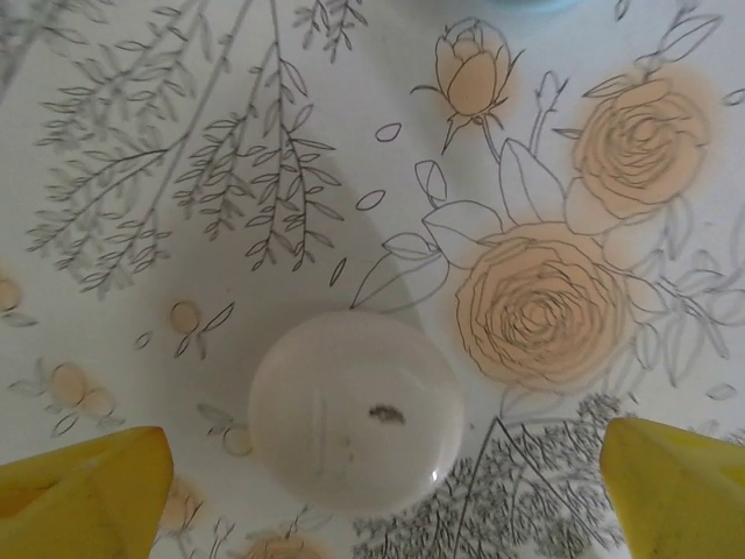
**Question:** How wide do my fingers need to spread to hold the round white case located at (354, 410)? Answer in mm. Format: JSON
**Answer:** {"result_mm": 50}

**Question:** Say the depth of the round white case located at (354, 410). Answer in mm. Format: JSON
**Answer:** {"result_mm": 95}

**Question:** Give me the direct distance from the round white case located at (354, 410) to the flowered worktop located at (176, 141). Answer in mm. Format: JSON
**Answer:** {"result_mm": 76}

